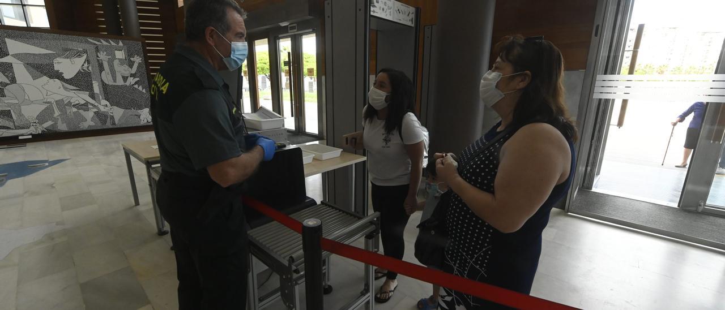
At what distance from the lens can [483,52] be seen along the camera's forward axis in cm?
328

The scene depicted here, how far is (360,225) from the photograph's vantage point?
162cm

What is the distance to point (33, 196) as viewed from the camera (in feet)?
12.3

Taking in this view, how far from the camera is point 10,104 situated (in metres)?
6.08

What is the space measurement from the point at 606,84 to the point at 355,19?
2568mm

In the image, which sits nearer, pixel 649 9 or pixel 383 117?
pixel 383 117

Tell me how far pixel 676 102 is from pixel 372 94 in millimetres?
2831

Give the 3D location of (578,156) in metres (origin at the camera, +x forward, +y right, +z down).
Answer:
(3.46, 2.33, 0.02)

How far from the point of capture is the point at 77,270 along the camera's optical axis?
2.37 metres

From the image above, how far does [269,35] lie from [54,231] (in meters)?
5.38

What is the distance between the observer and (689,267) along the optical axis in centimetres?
252

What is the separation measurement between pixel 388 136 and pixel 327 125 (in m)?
1.16

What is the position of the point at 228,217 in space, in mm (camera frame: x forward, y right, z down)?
(1301, -546, 255)

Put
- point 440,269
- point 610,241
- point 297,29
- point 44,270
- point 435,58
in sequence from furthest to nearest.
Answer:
point 297,29
point 435,58
point 610,241
point 44,270
point 440,269

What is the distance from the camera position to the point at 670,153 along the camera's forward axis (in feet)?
11.5

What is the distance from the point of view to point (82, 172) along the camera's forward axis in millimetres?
4664

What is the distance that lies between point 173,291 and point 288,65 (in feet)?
18.8

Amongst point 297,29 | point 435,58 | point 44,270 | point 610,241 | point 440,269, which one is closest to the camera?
point 440,269

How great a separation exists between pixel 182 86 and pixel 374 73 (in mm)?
3931

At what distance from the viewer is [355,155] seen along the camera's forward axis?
2654 millimetres

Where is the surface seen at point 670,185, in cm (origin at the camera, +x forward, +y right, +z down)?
(370, 357, 36)

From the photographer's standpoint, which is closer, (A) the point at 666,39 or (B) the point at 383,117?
(B) the point at 383,117

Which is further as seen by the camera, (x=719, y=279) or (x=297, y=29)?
(x=297, y=29)
